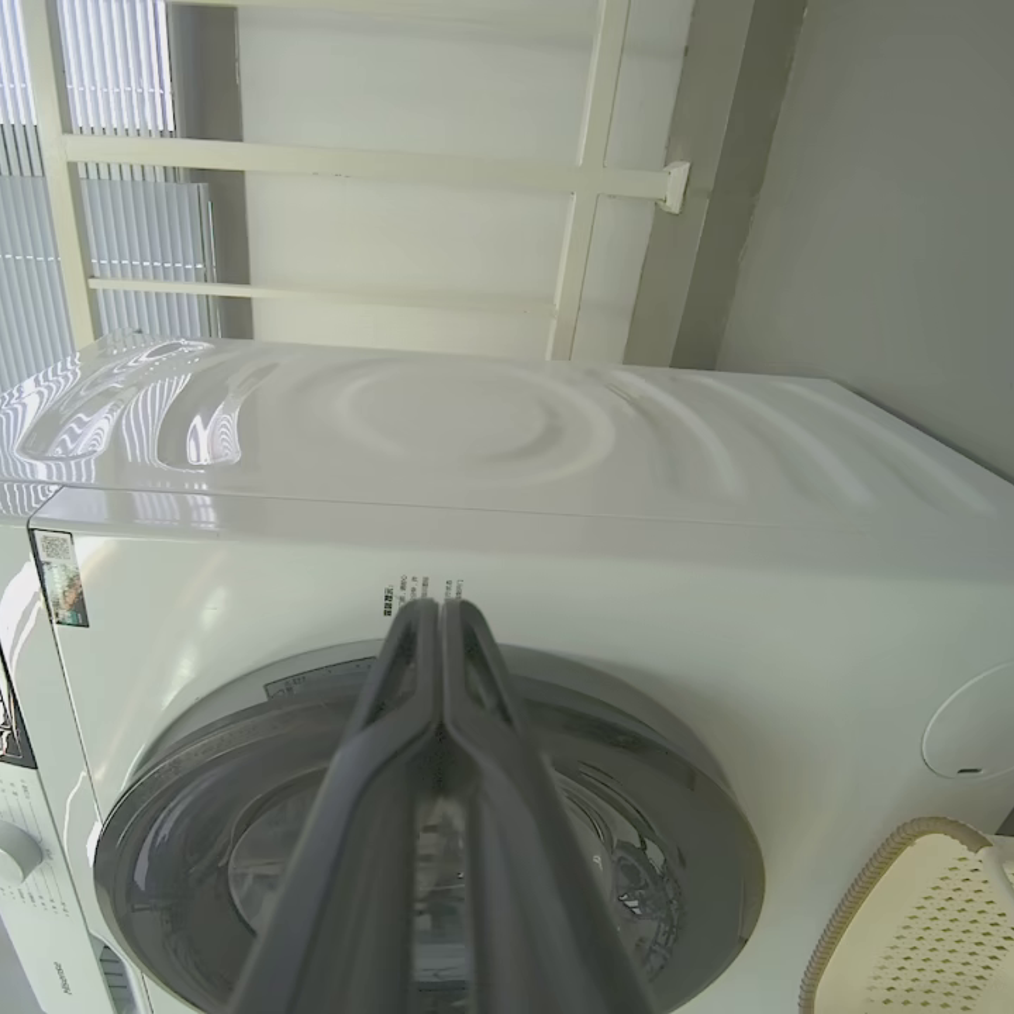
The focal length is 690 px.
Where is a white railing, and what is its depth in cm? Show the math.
Position in the image: (585, 180)
Endpoints: (45, 179), (686, 179)
Span in the image = 686 - 45 = 641 px
True span: about 88.8 cm
Depth = focal length * true span / span in the image = 690 * 88.8 / 641 = 95.6 cm
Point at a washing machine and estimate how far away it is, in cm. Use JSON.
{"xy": [810, 624], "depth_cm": 39.0}
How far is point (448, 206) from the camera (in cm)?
102.5
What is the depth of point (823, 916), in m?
0.520
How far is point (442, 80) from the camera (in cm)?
97.2
